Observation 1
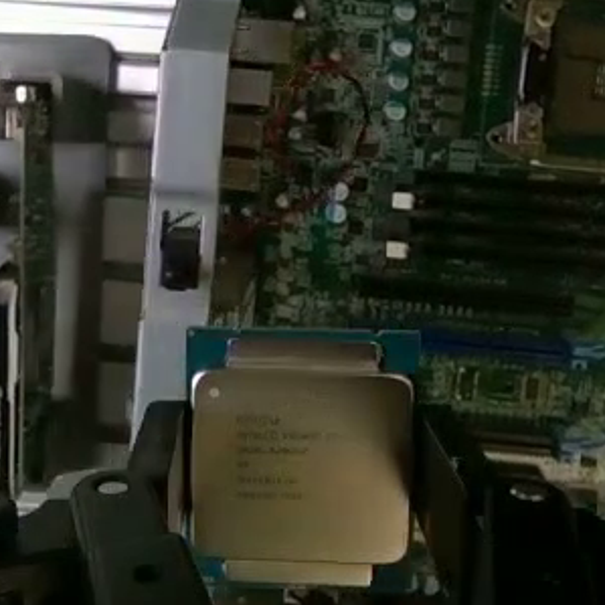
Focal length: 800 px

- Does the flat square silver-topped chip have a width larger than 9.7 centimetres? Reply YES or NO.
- NO
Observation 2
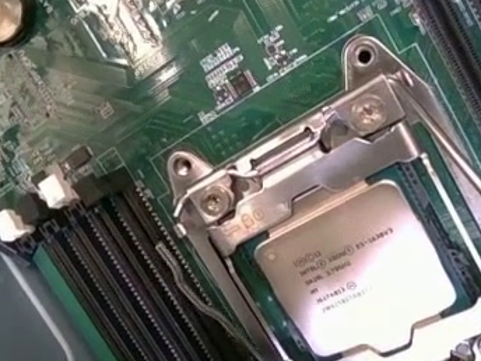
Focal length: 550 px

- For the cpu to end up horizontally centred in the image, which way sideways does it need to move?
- left
